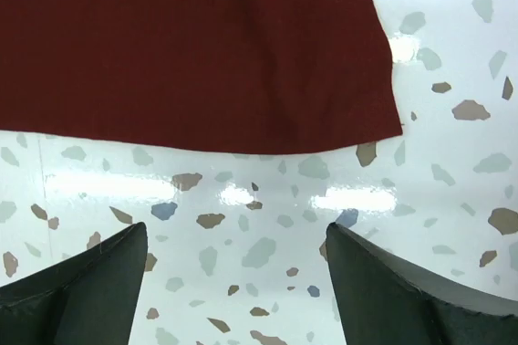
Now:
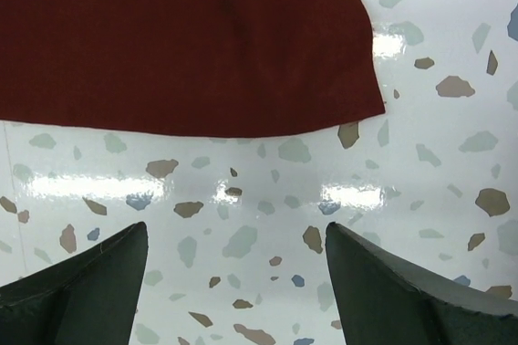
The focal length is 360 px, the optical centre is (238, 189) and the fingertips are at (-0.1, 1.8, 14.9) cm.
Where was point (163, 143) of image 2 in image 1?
[188, 158]
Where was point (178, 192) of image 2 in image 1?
[201, 204]
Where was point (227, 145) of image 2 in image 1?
[249, 161]
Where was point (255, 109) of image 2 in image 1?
[277, 127]
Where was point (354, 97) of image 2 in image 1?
[373, 118]
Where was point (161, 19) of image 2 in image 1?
[191, 41]
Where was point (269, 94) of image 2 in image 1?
[291, 114]
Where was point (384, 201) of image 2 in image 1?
[399, 217]
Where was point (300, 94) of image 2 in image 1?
[321, 115]
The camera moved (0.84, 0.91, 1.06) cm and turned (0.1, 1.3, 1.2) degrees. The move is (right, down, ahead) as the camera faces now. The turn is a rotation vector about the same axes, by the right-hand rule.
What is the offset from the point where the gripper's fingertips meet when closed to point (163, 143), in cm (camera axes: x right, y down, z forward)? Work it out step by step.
Same point in image 1: (188, 158)
Lens distortion: small
With the camera's turn undone = (188, 158) rotated by (-0.1, -1.3, -1.2) degrees = (179, 160)
Parallax in y = 160 - 143 = 17 px
Pixels from centre = 160 - 189 = -29 px
Depth = (focal length × move down - pixels from centre × move ahead) / parallax = (360 × 0.91 - (-29) × 1.06) / 17 = (327.6 - (-30.74)) / 17 = 358.34 / 17 = 21.1 cm
Right of the camera = (x - centre x) × depth / focal length = (163 - 238) × 21.1 / 360 = -4.4 cm
Down from the camera = (y - centre y) × depth / focal length = (143 - 189) × 21.1 / 360 = -2.7 cm
From the fingertips = (right, down, depth) - fingertips = (-4.4, -2.7, 21.1) - (-0.1, 1.8, 14.9) = (-4.3, -4.5, 6.2) cm
Between the fingers? no
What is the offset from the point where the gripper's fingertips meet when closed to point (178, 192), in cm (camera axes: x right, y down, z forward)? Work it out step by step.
Same point in image 1: (201, 204)
Lens distortion: small
With the camera's turn undone = (201, 204) rotated by (-0.1, -1.3, -1.2) degrees = (193, 206)
Parallax in x = 193 - 178 = 15 px
Pixels from centre = 193 - 238 = -45 px
Depth = (focal length × move right - pixels from centre × move ahead) / parallax = (360 × 0.84 - (-45) × 1.06) / 15 = (302.4 - (-47.7)) / 15 = 350.1 / 15 = 23.3 cm
Right of the camera = (x - centre x) × depth / focal length = (178 - 238) × 23.3 / 360 = -3.9 cm
Down from the camera = (y - centre y) × depth / focal length = (192 - 189) × 23.3 / 360 = 0.2 cm
From the fingertips = (right, down, depth) - fingertips = (-3.9, 0.2, 23.3) - (-0.1, 1.8, 14.9) = (-3.8, -1.6, 8.4) cm
Between the fingers? no
